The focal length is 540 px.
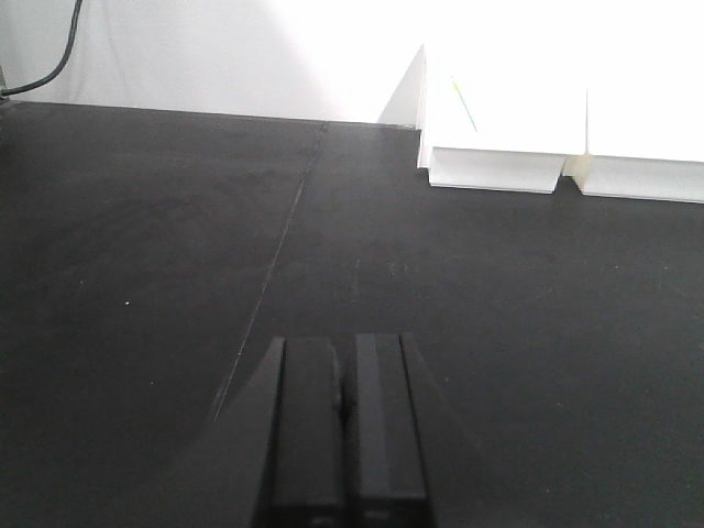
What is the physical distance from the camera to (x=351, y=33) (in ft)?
2.341

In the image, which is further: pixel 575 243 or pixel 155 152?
pixel 155 152

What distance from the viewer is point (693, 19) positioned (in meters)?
0.669

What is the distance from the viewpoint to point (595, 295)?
0.421 m

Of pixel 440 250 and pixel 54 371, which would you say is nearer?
pixel 54 371

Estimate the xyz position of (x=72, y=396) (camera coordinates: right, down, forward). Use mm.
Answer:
(-157, 91, 320)

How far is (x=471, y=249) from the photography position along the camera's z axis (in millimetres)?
475

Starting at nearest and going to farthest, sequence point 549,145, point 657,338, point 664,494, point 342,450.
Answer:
point 342,450, point 664,494, point 657,338, point 549,145

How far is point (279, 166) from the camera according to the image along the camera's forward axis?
2.040 feet

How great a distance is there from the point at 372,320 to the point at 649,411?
17.7cm

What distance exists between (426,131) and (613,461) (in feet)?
1.146

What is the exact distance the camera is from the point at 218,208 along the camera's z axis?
1.734 ft

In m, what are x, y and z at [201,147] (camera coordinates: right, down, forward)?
(-0.169, -0.113, 0.661)

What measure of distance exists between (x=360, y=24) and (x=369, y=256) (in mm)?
385

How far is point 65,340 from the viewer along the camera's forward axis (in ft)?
1.183

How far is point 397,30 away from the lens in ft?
2.321

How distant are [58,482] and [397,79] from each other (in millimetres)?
616

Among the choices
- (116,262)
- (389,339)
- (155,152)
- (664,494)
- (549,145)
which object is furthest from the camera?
(155,152)

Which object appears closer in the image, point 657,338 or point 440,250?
point 657,338

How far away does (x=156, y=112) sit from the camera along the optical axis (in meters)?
0.768

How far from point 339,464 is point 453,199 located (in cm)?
50.0

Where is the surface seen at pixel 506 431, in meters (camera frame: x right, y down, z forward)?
(0.093, 0.107, 0.306)

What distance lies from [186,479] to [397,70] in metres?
0.718
